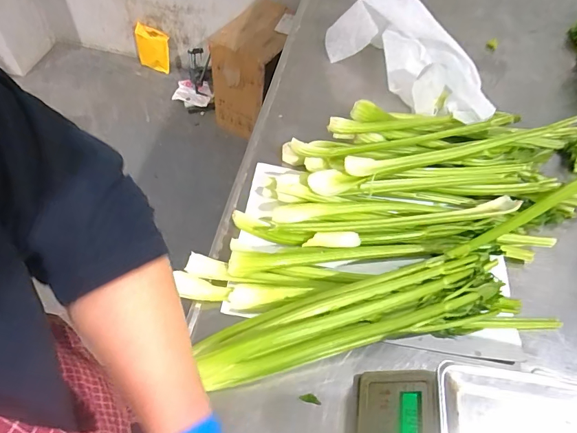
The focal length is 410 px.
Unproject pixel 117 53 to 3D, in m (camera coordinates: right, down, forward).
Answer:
(-0.925, -0.880, 2.194)

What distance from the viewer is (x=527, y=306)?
0.639 m

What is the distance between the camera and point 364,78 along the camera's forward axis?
91.5cm

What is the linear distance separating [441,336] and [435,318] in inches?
2.02

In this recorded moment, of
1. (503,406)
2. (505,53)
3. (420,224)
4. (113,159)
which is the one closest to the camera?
(113,159)

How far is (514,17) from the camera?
1.132 m

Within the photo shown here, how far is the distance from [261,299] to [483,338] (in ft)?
1.058

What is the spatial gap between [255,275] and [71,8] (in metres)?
2.119

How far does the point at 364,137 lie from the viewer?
0.749 m

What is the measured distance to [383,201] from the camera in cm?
70.5

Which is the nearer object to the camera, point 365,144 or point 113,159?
point 113,159

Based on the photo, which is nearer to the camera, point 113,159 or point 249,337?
point 113,159

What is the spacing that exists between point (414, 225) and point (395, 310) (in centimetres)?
17.1

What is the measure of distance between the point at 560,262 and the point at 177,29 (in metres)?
1.893

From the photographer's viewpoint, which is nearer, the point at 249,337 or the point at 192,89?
the point at 249,337

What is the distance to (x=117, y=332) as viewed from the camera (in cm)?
29.5

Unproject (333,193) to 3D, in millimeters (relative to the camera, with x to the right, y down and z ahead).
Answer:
(74, -38, 679)

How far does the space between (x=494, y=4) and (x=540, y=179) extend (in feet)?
2.035

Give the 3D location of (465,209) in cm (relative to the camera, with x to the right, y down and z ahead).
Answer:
(29.3, -1.1, 69.6)

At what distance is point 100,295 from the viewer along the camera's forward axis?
0.987 ft

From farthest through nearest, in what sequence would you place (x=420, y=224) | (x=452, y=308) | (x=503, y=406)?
1. (x=420, y=224)
2. (x=452, y=308)
3. (x=503, y=406)

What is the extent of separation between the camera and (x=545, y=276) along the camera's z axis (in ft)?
2.214

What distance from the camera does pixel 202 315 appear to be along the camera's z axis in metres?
0.608
